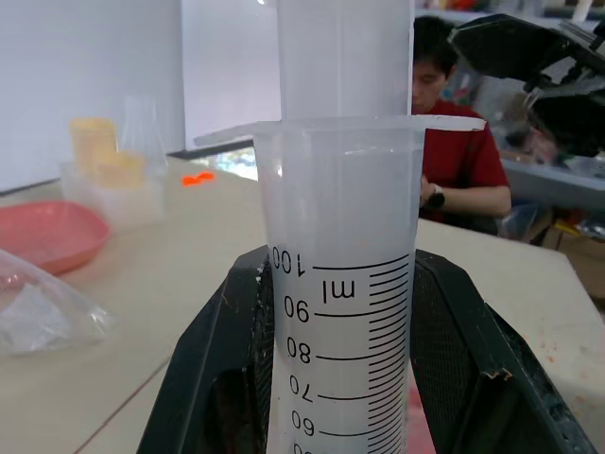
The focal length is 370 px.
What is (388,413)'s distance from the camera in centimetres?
8.8

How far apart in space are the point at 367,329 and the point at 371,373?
1.2cm

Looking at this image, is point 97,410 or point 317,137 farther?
point 97,410

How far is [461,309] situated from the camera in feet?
0.222

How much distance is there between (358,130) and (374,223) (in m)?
0.018

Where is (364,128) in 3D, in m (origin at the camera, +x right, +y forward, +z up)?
(0.012, 0.070, 0.019)

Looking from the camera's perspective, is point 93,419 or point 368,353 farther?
point 93,419

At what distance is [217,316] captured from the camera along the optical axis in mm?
67

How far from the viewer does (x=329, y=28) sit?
72mm

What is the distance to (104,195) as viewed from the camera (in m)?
0.449

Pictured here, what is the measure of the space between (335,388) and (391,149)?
5.3 cm

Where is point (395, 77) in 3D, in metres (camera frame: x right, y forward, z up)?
(0.019, 0.077, 0.032)

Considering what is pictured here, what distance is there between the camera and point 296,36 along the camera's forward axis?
7.5 cm

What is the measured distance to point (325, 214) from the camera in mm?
73

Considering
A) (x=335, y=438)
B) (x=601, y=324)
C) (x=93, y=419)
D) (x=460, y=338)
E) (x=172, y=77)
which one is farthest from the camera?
(x=172, y=77)

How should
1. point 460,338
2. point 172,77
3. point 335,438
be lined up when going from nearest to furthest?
point 460,338 < point 335,438 < point 172,77

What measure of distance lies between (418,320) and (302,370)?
29 mm

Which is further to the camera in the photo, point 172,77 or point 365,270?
point 172,77

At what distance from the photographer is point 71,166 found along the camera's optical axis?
1.646ft

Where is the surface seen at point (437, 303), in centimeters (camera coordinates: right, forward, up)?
(2.6, 7.3, -1.4)

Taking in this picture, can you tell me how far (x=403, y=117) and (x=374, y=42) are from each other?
1.6cm

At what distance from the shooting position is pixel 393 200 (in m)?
0.074

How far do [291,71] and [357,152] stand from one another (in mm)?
24
